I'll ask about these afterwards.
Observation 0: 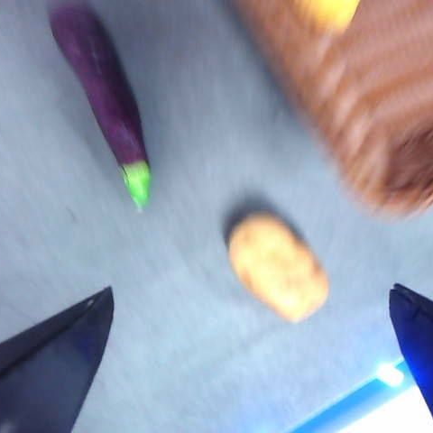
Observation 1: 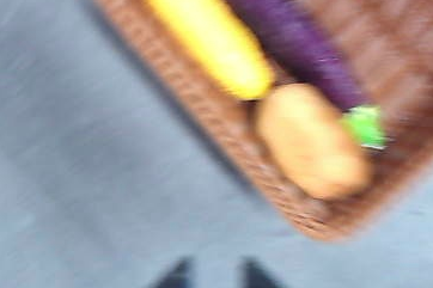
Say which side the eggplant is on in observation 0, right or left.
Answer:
left
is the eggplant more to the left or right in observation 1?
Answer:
right
